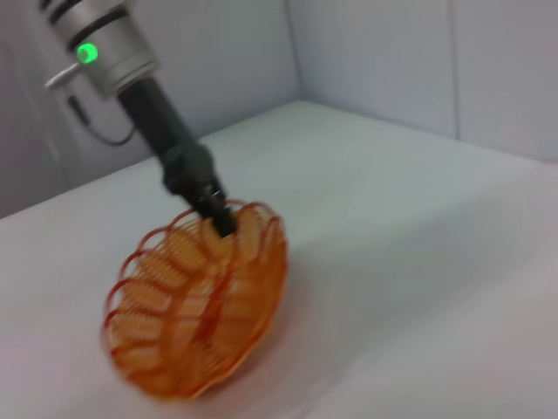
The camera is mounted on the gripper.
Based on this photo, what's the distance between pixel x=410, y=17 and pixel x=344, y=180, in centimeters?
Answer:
About 21.0 cm, straight-line.
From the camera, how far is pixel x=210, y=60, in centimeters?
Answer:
The camera is 88.7 cm from pixel x=210, y=60.
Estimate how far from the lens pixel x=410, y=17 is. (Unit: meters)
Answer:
About 0.632 m from the camera.
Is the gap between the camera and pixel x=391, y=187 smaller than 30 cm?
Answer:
no
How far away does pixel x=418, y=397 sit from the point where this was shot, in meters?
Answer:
Roughly 0.324 m from the viewpoint.
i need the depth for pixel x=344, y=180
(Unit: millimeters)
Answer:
617 mm from the camera.
